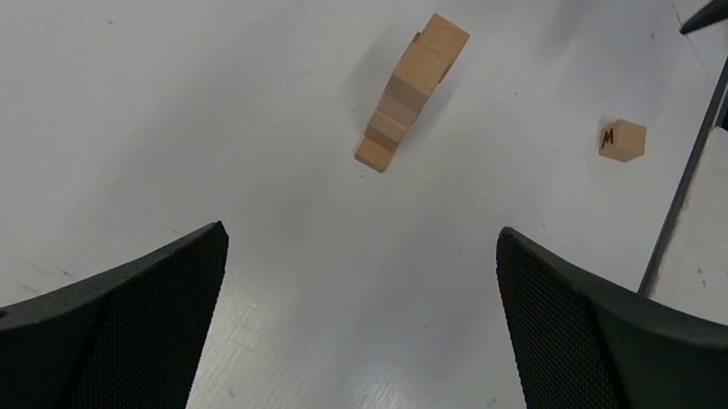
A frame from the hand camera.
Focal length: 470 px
how far from the tower are the gripper tips right now
(in centimetres) A rough figure will do. Say it as you would aloud. nineteen centimetres
Work out how far left or right the loose block is from the claw. (in centimetres) A rough figure will do. Say it as you would aloud. twenty-four centimetres to the right
Along the approach direction, how far must the gripper still advance to reach the loose block (centimetres)? A rough figure will do. Say it as you would aloud. twenty-four centimetres
